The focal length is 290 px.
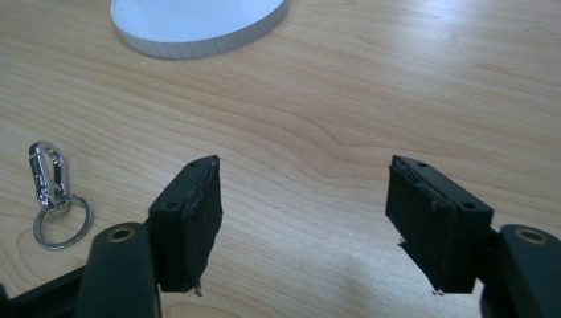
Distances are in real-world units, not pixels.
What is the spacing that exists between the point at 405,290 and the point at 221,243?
92 millimetres

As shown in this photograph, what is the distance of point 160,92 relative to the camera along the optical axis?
216mm

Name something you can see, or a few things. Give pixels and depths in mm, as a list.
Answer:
- clip [52, 192]: 158 mm

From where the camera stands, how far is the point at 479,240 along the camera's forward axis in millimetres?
67

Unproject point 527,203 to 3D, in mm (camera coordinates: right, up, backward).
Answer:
(131, -24, -151)

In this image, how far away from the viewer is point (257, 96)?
20.7 cm

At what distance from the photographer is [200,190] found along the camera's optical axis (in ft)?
0.257

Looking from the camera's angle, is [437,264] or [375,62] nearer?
[437,264]

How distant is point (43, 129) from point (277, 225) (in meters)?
0.184

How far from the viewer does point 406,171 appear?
0.088 m

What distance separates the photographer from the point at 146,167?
179 mm

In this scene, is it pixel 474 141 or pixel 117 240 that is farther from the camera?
pixel 474 141

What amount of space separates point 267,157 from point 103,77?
0.521 ft

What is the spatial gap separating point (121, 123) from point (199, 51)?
83 millimetres

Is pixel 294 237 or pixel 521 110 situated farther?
pixel 521 110

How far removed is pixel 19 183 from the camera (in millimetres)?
179

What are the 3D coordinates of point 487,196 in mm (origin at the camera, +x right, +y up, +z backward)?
(112, -21, -154)

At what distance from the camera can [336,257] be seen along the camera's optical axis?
14.2cm
